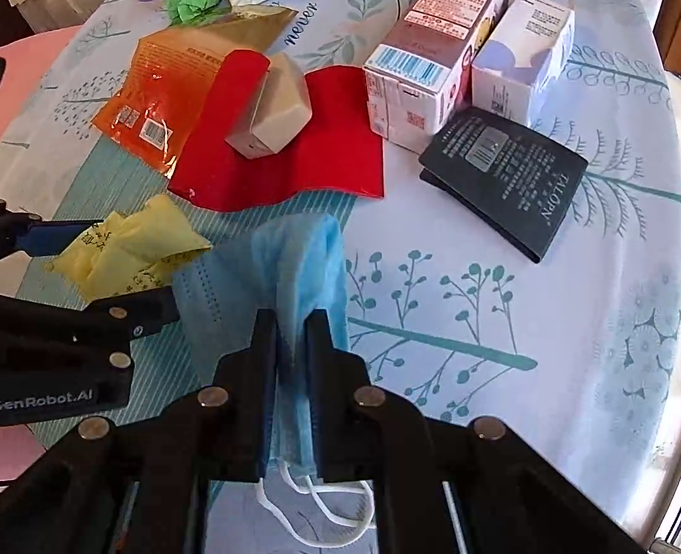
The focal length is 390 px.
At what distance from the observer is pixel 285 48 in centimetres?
24.6

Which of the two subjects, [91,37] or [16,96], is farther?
[16,96]

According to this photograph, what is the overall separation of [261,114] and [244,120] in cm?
1.0

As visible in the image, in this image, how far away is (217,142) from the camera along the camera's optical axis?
18.3 cm

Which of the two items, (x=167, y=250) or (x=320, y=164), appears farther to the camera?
(x=320, y=164)

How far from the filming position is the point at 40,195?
0.884 feet

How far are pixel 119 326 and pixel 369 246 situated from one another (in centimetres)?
11.9

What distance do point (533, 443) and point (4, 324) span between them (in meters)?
0.210

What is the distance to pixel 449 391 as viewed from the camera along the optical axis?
16.2 cm

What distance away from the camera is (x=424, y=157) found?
0.562ft

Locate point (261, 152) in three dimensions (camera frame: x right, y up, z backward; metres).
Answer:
(-0.043, 0.067, -0.201)

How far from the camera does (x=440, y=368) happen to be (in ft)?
0.544

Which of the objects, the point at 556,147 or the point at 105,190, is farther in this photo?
the point at 105,190

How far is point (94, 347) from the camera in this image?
0.118 m

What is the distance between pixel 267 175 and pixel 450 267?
0.108 m

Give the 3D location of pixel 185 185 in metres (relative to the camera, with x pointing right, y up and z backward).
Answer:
(-0.079, 0.046, -0.185)

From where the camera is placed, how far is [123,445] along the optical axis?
67 mm
